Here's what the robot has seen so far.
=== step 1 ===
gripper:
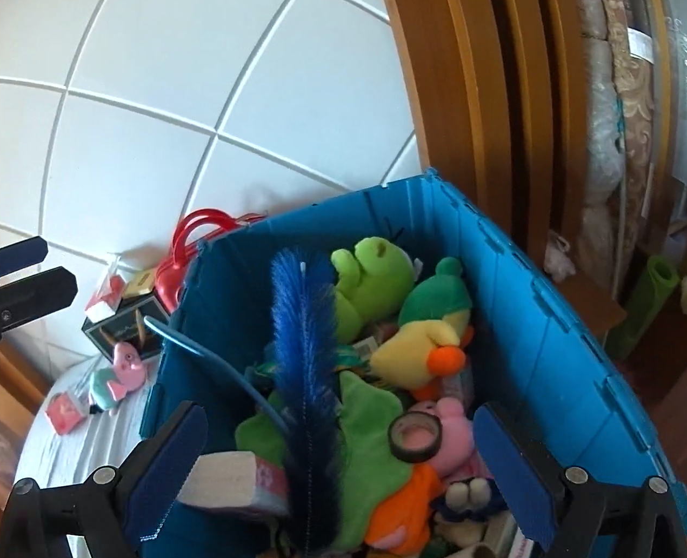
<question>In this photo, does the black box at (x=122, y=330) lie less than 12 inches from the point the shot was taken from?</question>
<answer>Nope</answer>
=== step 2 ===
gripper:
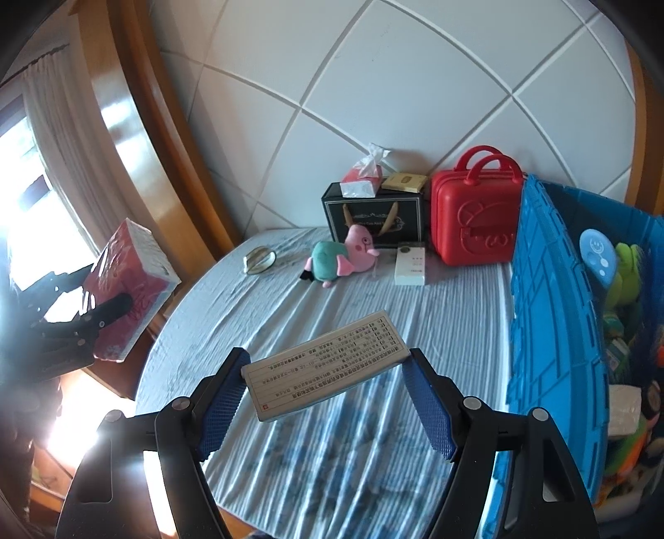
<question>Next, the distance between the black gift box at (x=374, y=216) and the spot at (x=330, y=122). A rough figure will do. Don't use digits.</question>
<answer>Twelve inches</answer>
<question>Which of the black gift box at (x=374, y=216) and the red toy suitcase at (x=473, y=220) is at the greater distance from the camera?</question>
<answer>The black gift box</answer>
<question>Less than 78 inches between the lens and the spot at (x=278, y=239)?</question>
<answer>Yep</answer>
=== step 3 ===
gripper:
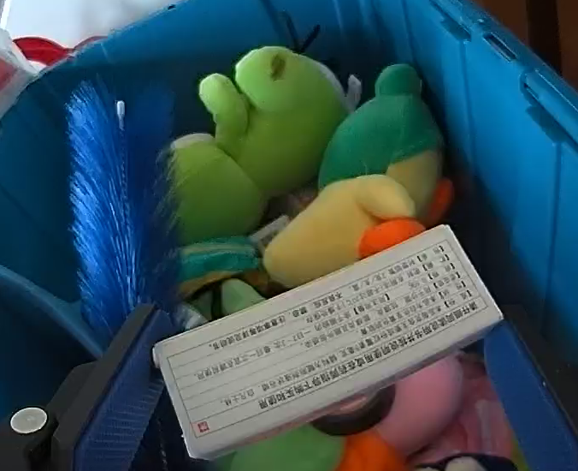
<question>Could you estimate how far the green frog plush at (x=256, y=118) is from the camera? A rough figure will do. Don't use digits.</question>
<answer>Seventeen inches</answer>
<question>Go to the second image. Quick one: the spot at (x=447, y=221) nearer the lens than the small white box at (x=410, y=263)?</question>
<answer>Yep</answer>
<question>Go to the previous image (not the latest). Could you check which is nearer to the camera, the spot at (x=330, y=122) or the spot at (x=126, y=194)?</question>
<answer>The spot at (x=330, y=122)</answer>
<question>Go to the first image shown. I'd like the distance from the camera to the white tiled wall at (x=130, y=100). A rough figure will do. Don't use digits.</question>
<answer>Twenty-two inches</answer>
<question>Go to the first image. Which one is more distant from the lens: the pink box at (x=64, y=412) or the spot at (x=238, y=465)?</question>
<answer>The pink box at (x=64, y=412)</answer>
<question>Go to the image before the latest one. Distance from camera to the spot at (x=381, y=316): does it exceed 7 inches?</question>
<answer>Nope</answer>
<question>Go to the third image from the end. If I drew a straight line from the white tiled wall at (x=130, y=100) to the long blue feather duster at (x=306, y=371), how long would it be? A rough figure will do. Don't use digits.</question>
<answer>Twenty-eight inches</answer>
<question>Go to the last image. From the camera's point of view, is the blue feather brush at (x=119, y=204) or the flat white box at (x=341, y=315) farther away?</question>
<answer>The blue feather brush</answer>
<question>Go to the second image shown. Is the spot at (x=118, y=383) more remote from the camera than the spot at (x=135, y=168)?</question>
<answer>Yep</answer>
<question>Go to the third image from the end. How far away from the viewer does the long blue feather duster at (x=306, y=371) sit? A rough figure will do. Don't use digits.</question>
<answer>Twelve inches</answer>
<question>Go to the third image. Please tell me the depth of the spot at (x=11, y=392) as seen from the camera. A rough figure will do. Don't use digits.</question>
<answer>Thirteen inches</answer>
